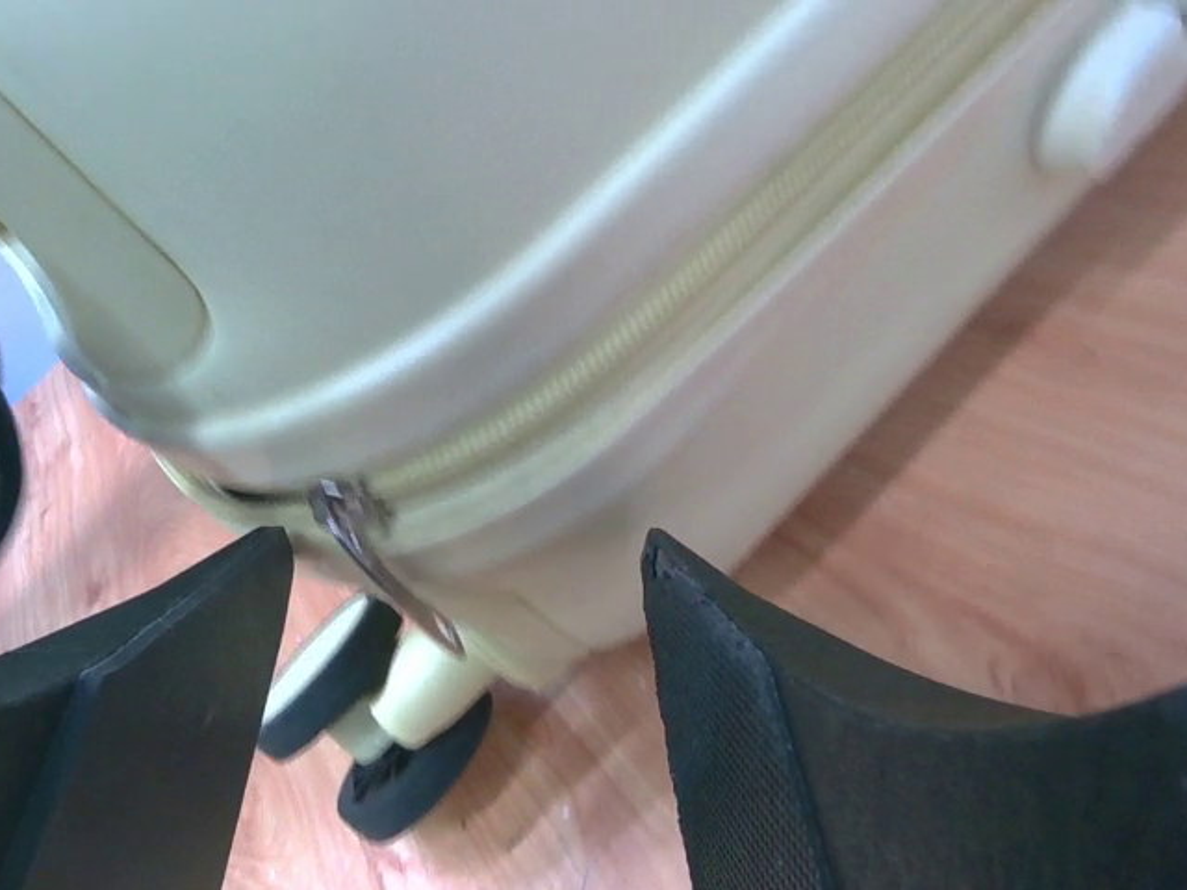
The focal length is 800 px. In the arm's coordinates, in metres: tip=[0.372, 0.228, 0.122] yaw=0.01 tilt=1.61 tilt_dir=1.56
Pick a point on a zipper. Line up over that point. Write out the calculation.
Zipper: at (677, 279)
Spot straight below the gripper: (457, 545)
Error right in the image: about 0.054 m
Error up in the image: about 0.023 m
Image right, in the arm's axes = (cos(yaw), sin(yaw)) = (cos(0.01), sin(0.01)) = (1.000, 0.010)
Image up, in the arm's axes = (-sin(yaw), cos(yaw)) = (-0.010, 1.000)
Move = error right * image right + error up * image up = 0.054 * (1.000, 0.010) + 0.023 * (-0.010, 1.000) = (0.054, 0.024) m
Goal = tip + move = (0.372, 0.228) + (0.054, 0.024) = (0.426, 0.252) m
Length of the move = sqrt(0.054^2 + 0.024^2) = 0.059 m
Lined up before moving (within 0.02 m)? 0.059 >= 0.02, so no
